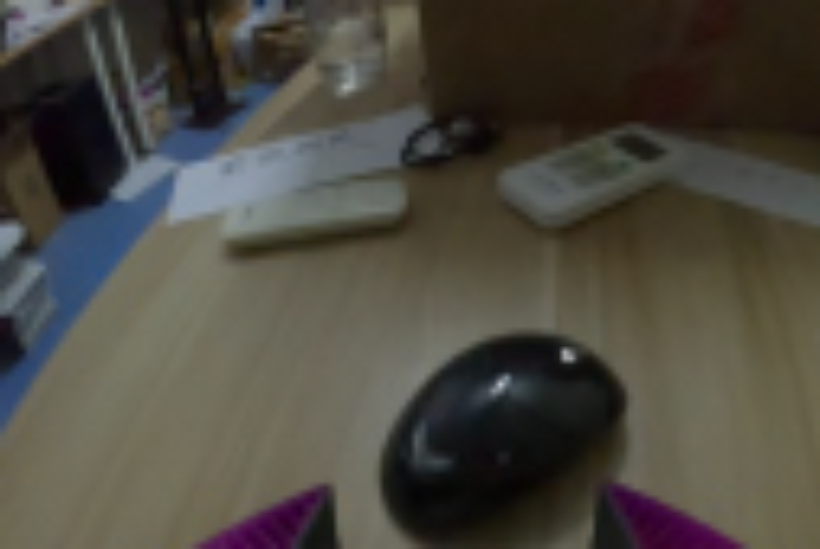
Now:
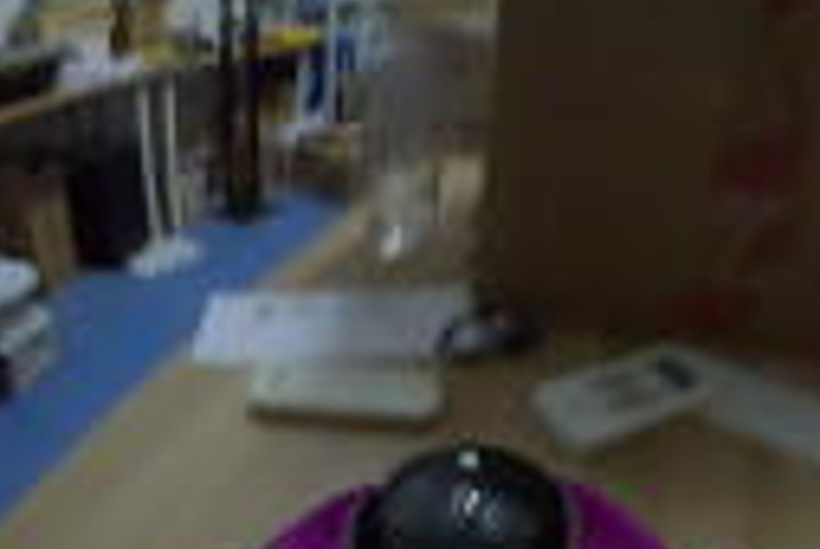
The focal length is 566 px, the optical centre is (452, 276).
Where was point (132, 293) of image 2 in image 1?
[118, 219]
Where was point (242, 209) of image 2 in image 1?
[210, 114]
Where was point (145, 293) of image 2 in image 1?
[130, 214]
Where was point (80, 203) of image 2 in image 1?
[50, 150]
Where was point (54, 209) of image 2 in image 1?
[27, 163]
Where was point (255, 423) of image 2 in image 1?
[233, 260]
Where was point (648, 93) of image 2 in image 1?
out of view
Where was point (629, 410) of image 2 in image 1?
[597, 182]
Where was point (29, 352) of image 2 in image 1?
[30, 305]
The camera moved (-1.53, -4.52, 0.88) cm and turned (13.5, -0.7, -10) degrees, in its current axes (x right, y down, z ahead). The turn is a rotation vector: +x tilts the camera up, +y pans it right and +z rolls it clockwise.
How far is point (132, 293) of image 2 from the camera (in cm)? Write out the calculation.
Match in image 1: (118, 219)
Lens distortion: too large to triangulate
Depth ≈ 183.5 cm
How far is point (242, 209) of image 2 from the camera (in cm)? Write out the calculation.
Match in image 1: (210, 114)
Lens distortion: too large to triangulate
Depth ≈ 251.8 cm
